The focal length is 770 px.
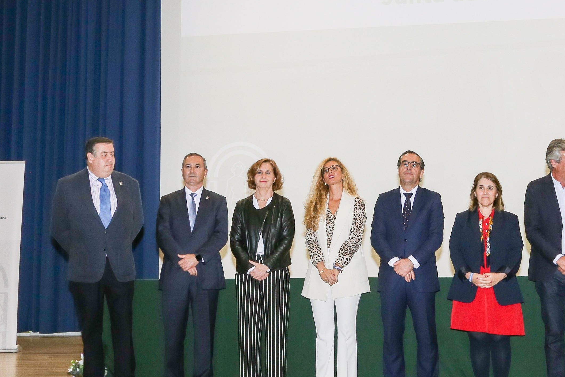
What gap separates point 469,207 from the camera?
5.80 m

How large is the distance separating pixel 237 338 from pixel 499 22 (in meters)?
3.76

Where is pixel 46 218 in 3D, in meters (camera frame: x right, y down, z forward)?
(-2.43, 0.32, 8.23)

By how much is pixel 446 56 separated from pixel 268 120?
1672mm

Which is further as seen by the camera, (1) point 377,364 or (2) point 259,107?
(2) point 259,107

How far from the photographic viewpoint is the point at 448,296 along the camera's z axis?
421 cm

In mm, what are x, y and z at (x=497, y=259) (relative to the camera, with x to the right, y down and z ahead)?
(1180, 386, 4167)

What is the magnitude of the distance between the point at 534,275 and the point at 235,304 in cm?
171

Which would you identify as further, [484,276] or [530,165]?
[530,165]

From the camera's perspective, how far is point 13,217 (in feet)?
24.0

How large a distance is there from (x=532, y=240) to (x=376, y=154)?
2800 mm

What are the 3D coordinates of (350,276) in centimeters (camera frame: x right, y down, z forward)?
(38, 49, 429)

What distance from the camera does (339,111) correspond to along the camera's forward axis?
273 inches

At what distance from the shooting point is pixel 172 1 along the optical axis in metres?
7.77

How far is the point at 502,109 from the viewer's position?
6.60 metres

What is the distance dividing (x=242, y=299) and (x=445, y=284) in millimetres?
1175

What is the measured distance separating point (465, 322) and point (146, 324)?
1.85 m

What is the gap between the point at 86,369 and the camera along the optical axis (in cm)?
443

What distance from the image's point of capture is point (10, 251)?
7.27 meters

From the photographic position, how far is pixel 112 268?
439cm

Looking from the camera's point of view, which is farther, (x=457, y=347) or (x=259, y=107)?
(x=259, y=107)
